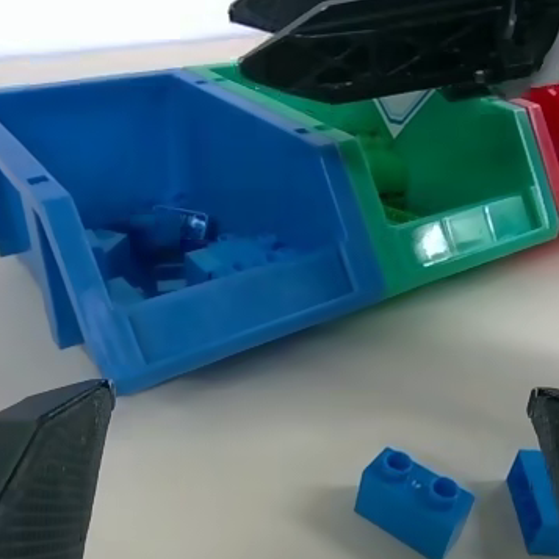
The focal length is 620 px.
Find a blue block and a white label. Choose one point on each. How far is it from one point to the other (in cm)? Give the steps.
Blue block: pixel (421, 506), depth ≈ 18.2 cm
White label: pixel (396, 115), depth ≈ 37.5 cm
Difference across the image ≈ 19.7 cm
Depth difference = 37.5 − 18.2 = 19.3 cm
Distance = √(difference across the image² + depth difference²) = √(19.7² + 19.3²) = 27.6 cm
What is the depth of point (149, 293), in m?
0.28
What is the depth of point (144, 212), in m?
0.33
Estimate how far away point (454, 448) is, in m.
0.22
